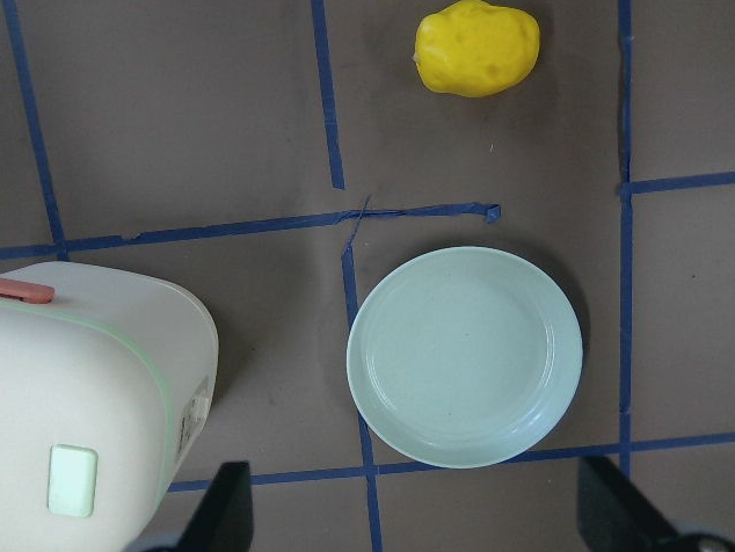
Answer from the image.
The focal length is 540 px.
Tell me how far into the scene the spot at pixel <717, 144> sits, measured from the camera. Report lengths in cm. Approx. 43.3 centimeters
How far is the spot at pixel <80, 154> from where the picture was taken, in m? Approx. 0.447 meters
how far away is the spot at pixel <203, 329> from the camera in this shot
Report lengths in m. Approx. 0.426 meters
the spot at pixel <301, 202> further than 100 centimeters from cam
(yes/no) No
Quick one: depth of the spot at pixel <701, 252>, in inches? Approx. 17.9 inches
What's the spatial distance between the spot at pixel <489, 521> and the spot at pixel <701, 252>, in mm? Approx. 314 millimeters
